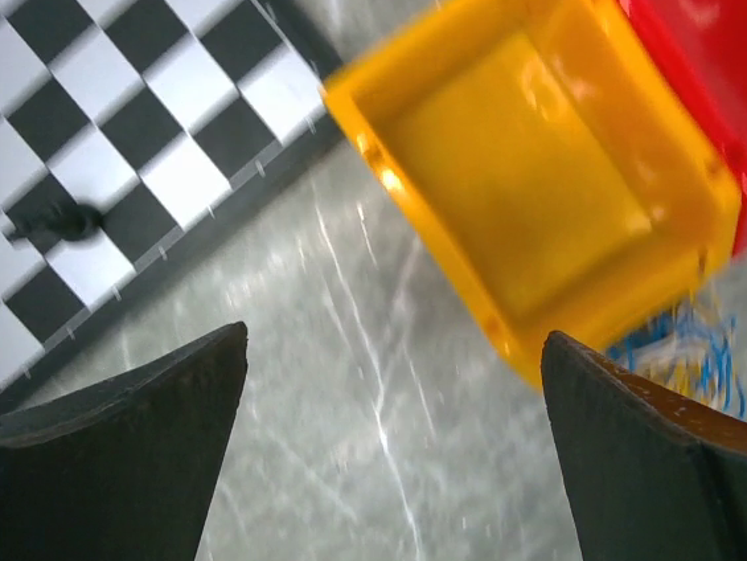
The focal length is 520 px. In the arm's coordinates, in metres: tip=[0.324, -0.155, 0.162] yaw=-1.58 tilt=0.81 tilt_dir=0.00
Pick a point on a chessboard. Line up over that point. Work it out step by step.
Chessboard: at (157, 81)
Where the gripper would land: (410, 288)
Gap right in the image ≈ -0.133 m
Gap up in the image ≈ 0.111 m
Image right, in the arm's axes = (cos(yaw), sin(yaw)) = (cos(-1.58), sin(-1.58)) = (-0.009, -1.000)
Image up, in the arm's axes = (-sin(yaw), cos(yaw)) = (1.000, -0.009)
Move = gap right × image right + gap up × image up = -0.133 × (-0.009, -1.000) + 0.111 × (1.000, -0.009) = (0.112, 0.132) m
Goal = tip + move = (0.324, -0.155) + (0.112, 0.132) = (0.436, -0.023) m
Distance to move = √(0.112² + 0.132²) = 0.173 m
Lined up to begin with (within 0.02 m)? 0.173 ≥ 0.02, so no
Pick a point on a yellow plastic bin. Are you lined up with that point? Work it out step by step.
Yellow plastic bin: at (516, 121)
Where the gripper would land: (410, 288)
Gap right in the image ≈ 0.059 m
Gap up in the image ≈ 0.095 m
Image right, in the arm's axes = (cos(yaw), sin(yaw)) = (cos(-1.58), sin(-1.58)) = (-0.009, -1.000)
Image up, in the arm's axes = (-sin(yaw), cos(yaw)) = (1.000, -0.009)
Move = gap right × image right + gap up × image up = 0.059 × (-0.009, -1.000) + 0.095 × (1.000, -0.009) = (0.094, -0.060) m
Goal = tip + move = (0.324, -0.155) + (0.094, -0.060) = (0.418, -0.215) m
Distance to move = √(0.094² + (-0.060)²) = 0.112 m
Lined up (within 0.02 m)? 0.112 ≥ 0.02, so no
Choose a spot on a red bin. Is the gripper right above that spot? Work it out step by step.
Red bin: at (739, 32)
Where the gripper would land: (410, 288)
Gap right in the image ≈ 0.180 m
Gap up in the image ≈ 0.142 m
Image right, in the arm's axes = (cos(yaw), sin(yaw)) = (cos(-1.58), sin(-1.58)) = (-0.009, -1.000)
Image up, in the arm's axes = (-sin(yaw), cos(yaw)) = (1.000, -0.009)
Move = gap right × image right + gap up × image up = 0.180 × (-0.009, -1.000) + 0.142 × (1.000, -0.009) = (0.140, -0.181) m
Goal = tip + move = (0.324, -0.155) + (0.140, -0.181) = (0.464, -0.336) m
Distance to move = √(0.140² + (-0.181)²) = 0.229 m
Lined up (within 0.02 m)? 0.229 ≥ 0.02, so no
